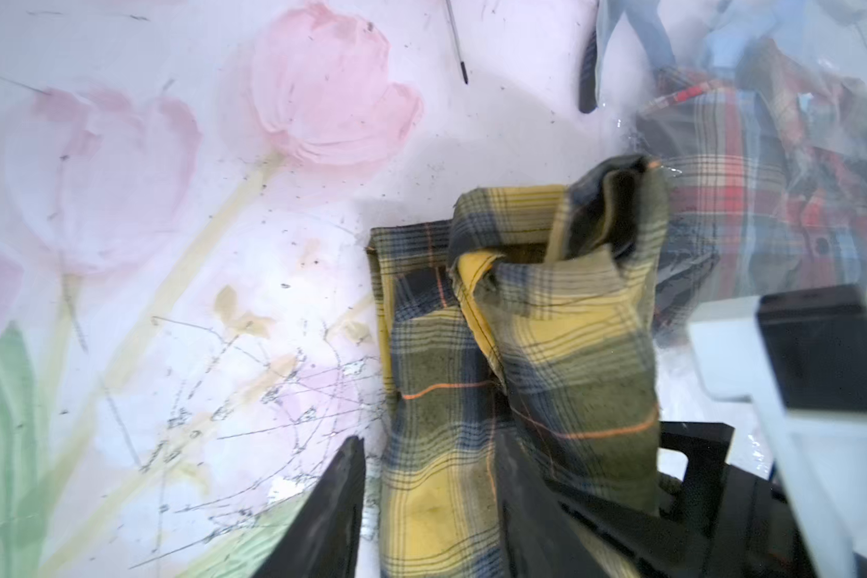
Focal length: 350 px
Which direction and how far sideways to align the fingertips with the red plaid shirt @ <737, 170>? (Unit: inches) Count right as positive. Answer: 9.6
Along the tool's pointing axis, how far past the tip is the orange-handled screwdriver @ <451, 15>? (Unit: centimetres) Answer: 25.5
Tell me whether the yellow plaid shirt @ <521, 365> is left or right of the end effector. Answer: right
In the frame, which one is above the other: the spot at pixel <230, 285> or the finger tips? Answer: the spot at pixel <230, 285>
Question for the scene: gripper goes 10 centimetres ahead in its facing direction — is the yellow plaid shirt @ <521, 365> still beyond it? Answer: no
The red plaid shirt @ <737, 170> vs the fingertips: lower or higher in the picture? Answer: higher
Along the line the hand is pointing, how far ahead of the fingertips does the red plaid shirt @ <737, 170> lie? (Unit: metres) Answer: 0.214
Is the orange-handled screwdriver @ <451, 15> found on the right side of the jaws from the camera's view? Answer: yes
